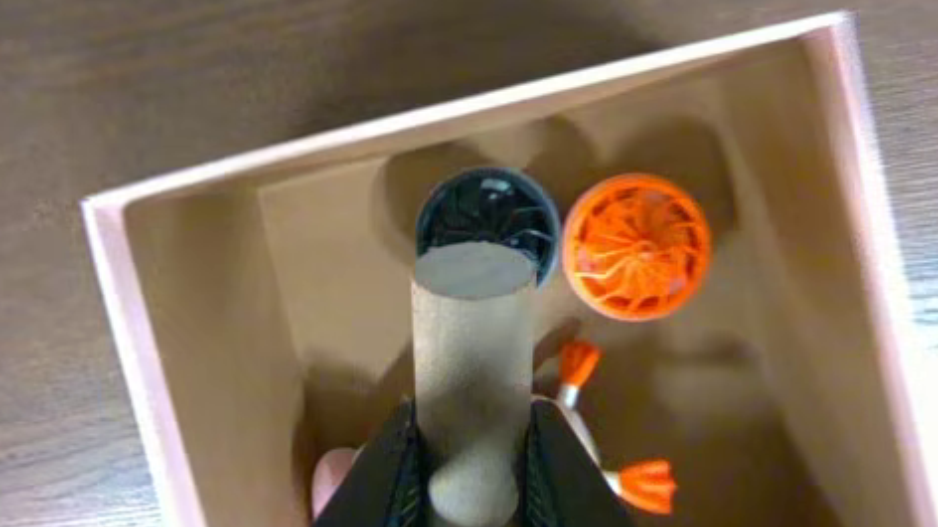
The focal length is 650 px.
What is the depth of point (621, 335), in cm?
25.3
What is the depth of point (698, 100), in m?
0.248
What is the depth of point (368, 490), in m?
0.067
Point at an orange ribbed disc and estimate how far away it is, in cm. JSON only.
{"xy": [634, 233], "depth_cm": 22.8}
